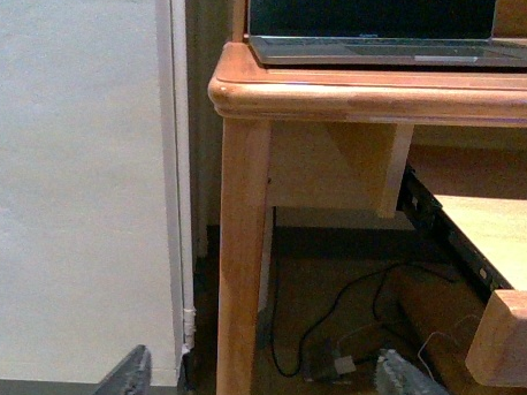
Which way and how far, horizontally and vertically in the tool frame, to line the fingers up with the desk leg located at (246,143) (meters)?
Right by 0.011 m, down by 0.026 m
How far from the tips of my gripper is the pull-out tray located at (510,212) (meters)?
Approximately 0.316 m
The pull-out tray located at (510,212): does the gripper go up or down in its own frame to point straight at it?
Down
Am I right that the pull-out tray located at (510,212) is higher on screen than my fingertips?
Yes
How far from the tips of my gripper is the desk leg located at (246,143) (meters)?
Approximately 0.285 m
